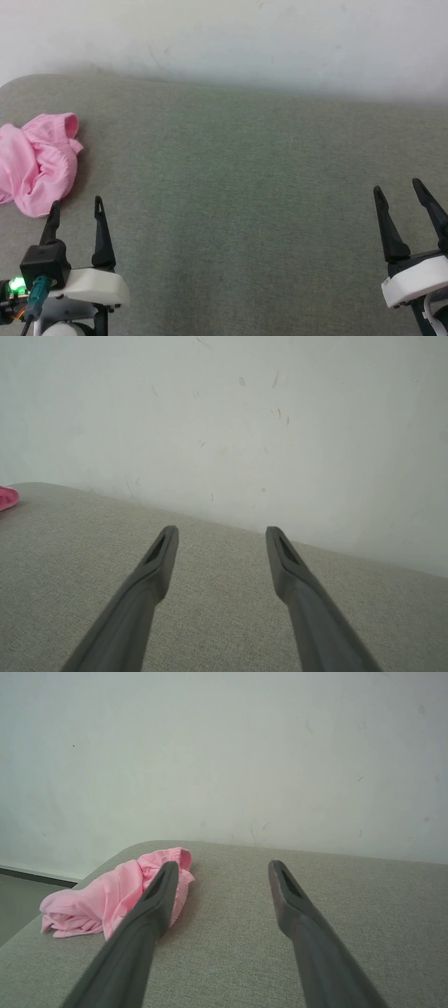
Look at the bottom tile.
* **camera-to-garment seen at (93, 901) distance:** 30.1 centimetres
* **camera-to-pixel (256, 689) distance:** 43.2 centimetres
* **camera-to-pixel (51, 982) distance:** 26.6 centimetres
* **camera-to-pixel (119, 900) distance:** 30.7 centimetres
* **camera-to-pixel (342, 908) distance:** 29.8 centimetres
* **camera-to-pixel (130, 809) distance:** 67.3 centimetres
